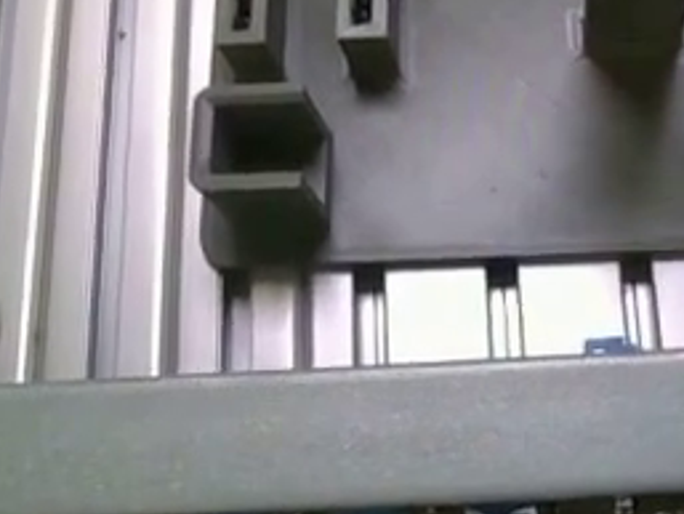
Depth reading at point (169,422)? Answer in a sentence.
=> Point (169,422) sits about 0.132 m away.
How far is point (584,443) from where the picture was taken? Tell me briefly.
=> Roughly 0.122 m from the viewpoint.
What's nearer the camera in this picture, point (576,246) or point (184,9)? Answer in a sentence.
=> Pretty sure it's point (576,246).
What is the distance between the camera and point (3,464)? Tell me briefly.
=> Around 0.134 m.
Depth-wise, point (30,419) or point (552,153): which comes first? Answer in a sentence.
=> Point (30,419) is the nearer one.
